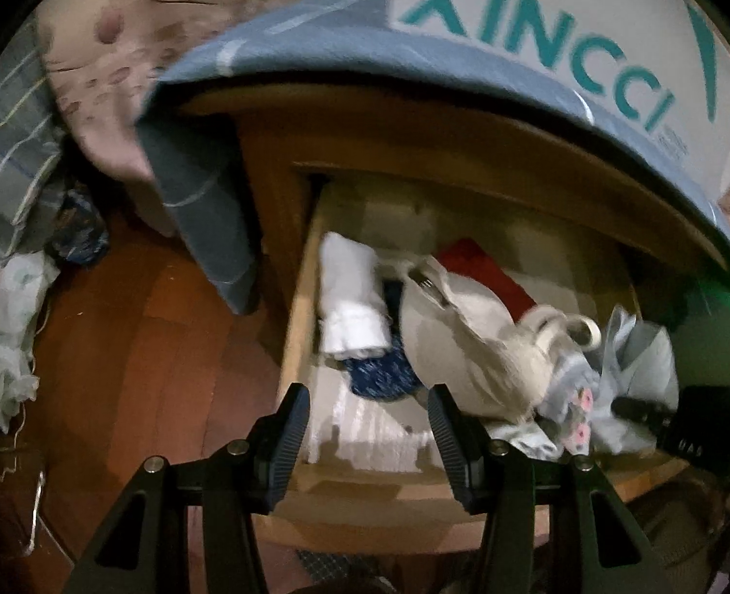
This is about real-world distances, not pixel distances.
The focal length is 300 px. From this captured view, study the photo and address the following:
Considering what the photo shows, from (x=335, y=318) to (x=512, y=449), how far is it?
157mm

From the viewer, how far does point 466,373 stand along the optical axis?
0.15m

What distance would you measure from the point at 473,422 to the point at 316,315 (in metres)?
0.16

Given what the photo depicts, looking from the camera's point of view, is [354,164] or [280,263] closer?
[354,164]

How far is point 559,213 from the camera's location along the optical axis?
171mm

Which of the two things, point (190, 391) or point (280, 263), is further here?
point (190, 391)

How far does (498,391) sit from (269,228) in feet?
0.64

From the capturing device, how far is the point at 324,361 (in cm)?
25.3

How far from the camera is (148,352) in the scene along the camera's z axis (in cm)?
47.5

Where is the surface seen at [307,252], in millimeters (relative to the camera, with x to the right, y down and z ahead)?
(-43, -34, 219)

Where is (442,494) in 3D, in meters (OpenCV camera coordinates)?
(0.048, 0.120, 0.149)

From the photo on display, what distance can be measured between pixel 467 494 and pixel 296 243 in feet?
0.72

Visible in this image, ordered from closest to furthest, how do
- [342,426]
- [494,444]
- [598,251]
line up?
[494,444], [342,426], [598,251]

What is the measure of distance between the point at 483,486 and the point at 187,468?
0.08 m

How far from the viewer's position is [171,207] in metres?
0.15

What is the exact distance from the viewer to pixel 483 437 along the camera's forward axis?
0.08m

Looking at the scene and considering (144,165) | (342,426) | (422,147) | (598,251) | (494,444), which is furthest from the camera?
(144,165)

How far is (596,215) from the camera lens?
0.16m

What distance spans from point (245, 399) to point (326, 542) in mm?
421

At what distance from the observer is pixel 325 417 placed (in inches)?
9.13

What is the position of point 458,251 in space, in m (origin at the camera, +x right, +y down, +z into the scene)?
(0.089, -0.044, 0.272)

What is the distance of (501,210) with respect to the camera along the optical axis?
1.024ft

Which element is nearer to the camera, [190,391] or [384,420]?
[384,420]
